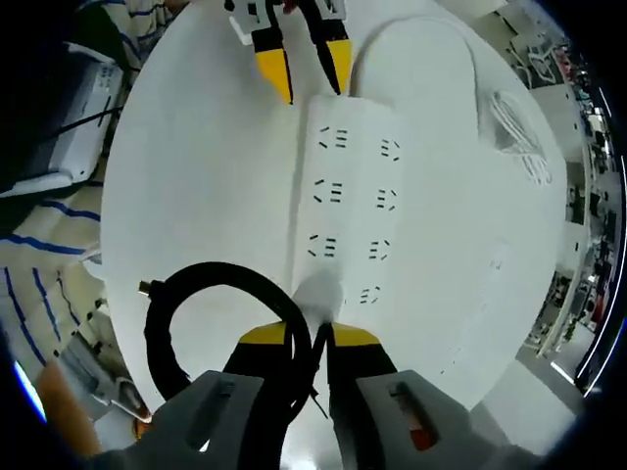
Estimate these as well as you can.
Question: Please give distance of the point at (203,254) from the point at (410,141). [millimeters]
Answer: 230

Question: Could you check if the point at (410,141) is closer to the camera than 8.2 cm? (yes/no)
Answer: No.

